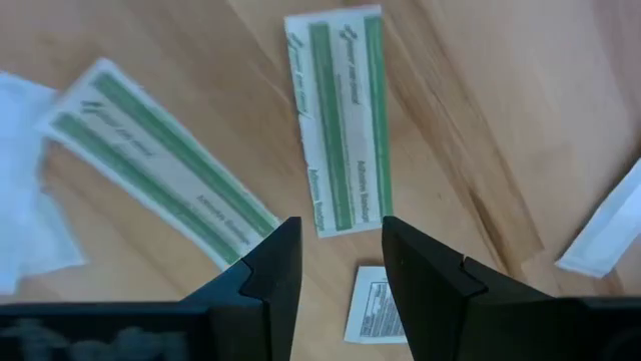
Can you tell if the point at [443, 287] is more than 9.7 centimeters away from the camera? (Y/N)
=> N.
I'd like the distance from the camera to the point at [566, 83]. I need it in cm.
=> 13.1
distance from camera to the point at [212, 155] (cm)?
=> 12.6
